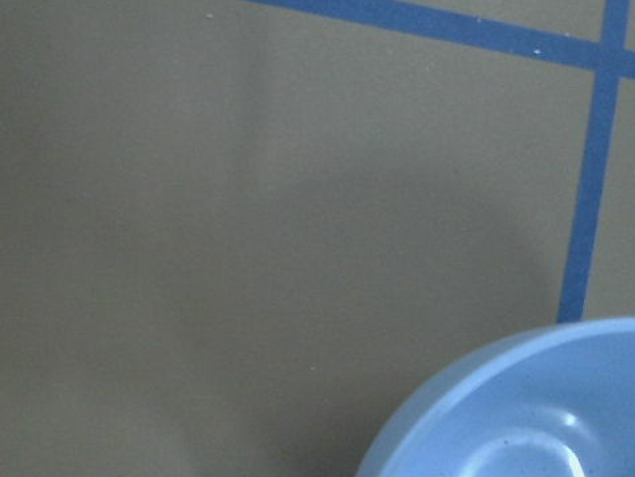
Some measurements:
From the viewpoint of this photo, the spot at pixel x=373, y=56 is 207 millimetres away.
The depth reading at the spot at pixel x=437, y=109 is 213 millimetres.
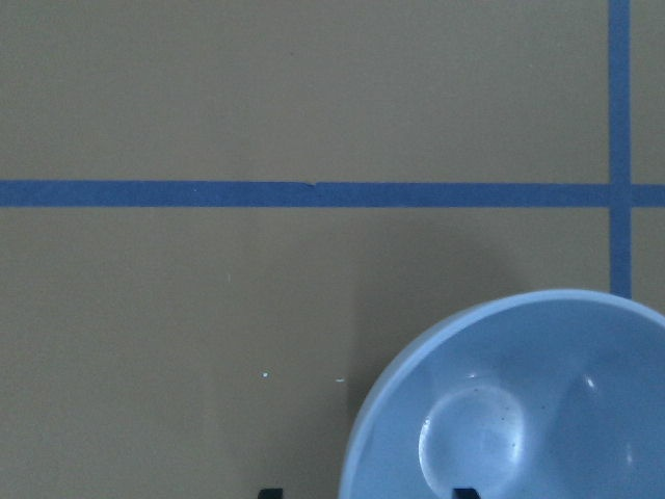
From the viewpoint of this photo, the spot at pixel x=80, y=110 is 179 millimetres away.
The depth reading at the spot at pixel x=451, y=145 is 196 millimetres.
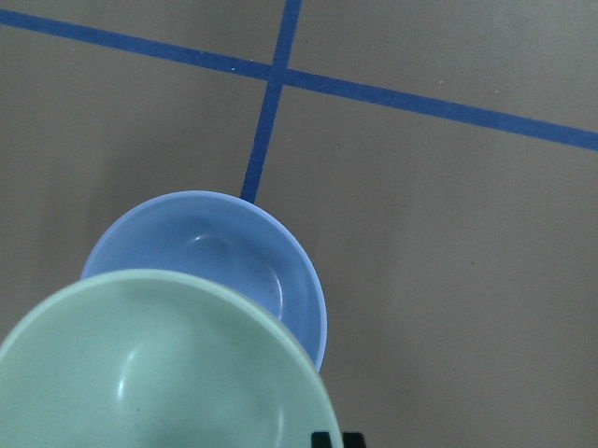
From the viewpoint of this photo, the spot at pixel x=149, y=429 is 190 millimetres away.
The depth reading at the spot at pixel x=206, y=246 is 264 millimetres.
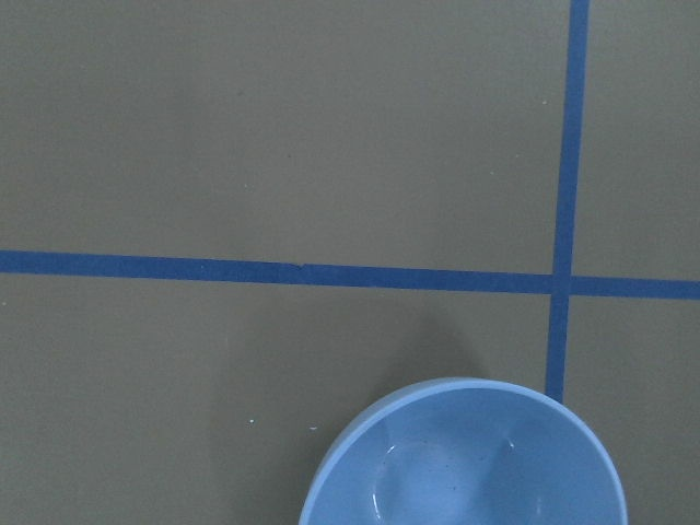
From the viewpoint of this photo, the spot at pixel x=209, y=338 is 236 millimetres away.
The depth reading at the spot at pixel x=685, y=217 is 265 millimetres.
